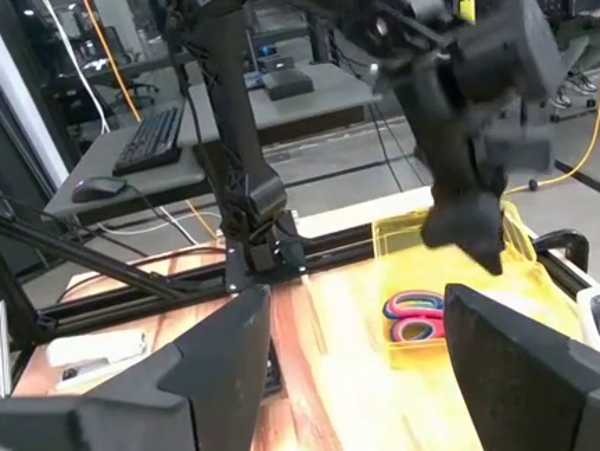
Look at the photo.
From this vantage point, how far off is the spot at pixel column 255, row 375? Reply in plain English.
The estimated depth of the spot at pixel column 255, row 375 from the camera is 8.9 centimetres.
From this vantage point, how far off is the spot at pixel column 203, row 226? Reply in plain English.
The estimated depth of the spot at pixel column 203, row 226 from the camera is 246.8 centimetres.
From this vantage point, how far off is the spot at pixel column 567, row 168? Reply in plain English.
The estimated depth of the spot at pixel column 567, row 168 from the camera is 255.5 centimetres.
From this vantage point, how far off is the spot at pixel column 165, row 285? Reply in plain English.
The estimated depth of the spot at pixel column 165, row 285 from the camera is 67.2 centimetres.
From this vantage point, how far off is the spot at pixel column 362, row 264? Reply in plain English.
The estimated depth of the spot at pixel column 362, row 264 from the camera is 68.7 centimetres.
